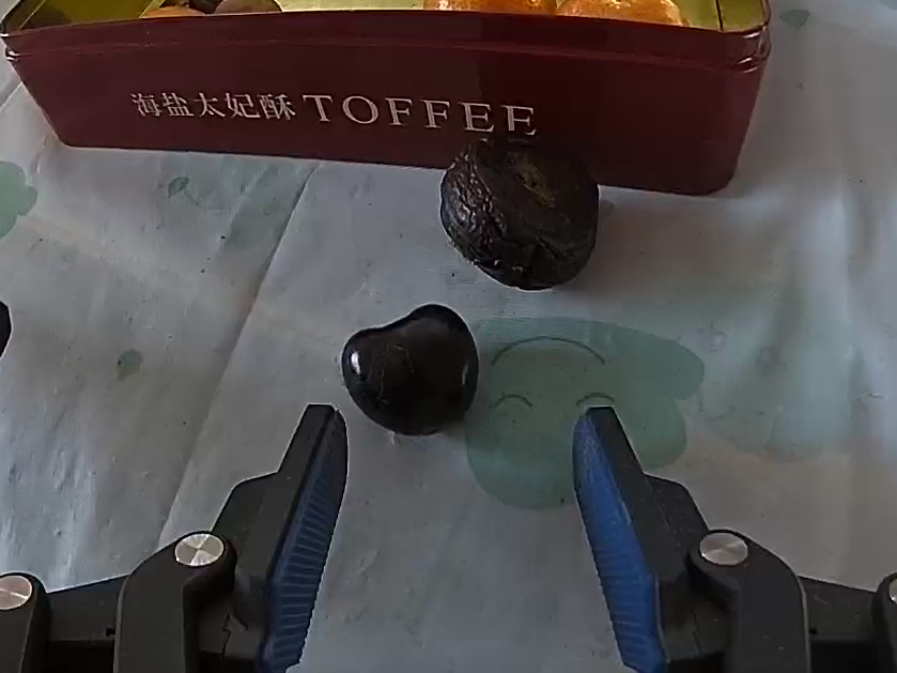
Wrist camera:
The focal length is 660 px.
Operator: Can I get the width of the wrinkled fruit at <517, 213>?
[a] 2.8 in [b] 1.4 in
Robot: b
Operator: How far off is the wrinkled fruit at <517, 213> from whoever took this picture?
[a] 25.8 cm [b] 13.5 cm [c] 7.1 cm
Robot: b
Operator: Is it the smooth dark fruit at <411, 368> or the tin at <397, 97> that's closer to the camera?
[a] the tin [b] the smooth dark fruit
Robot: b
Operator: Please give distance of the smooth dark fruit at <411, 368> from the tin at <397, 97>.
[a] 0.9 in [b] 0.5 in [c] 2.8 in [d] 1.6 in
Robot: c
